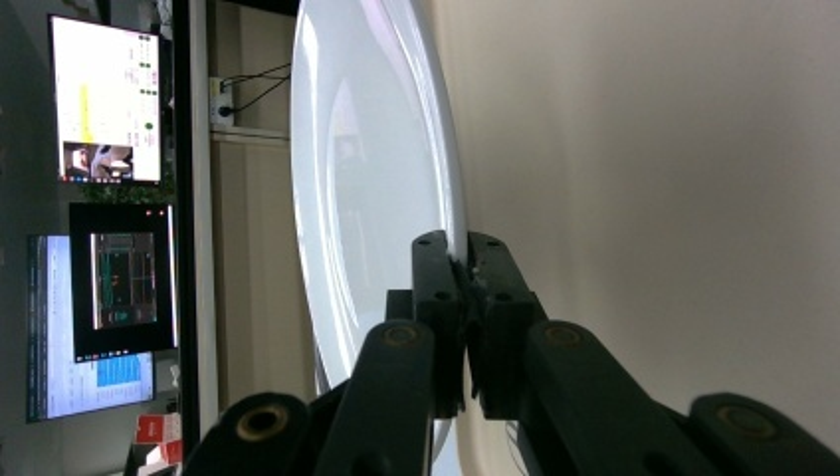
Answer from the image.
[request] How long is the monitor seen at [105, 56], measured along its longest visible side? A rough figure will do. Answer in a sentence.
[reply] From one end to the other, the monitor seen at [105, 56] is roughly 59 cm.
